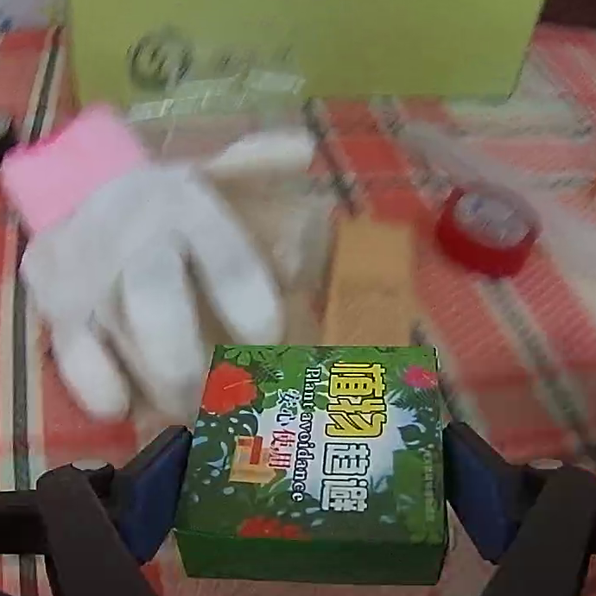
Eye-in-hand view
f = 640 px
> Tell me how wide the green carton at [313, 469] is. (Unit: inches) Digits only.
2.1
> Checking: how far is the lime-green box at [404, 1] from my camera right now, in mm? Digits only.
334
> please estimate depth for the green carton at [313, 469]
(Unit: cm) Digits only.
12.7
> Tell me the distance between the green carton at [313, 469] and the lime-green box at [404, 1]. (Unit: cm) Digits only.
28.9
